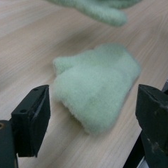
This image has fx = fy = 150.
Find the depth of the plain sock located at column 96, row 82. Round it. about 0.15 metres
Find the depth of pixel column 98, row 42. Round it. about 0.22 metres
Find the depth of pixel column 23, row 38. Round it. about 0.19 metres
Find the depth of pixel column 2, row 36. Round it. about 0.18 metres
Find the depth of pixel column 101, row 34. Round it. about 0.23 metres
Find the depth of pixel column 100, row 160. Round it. about 0.13 metres
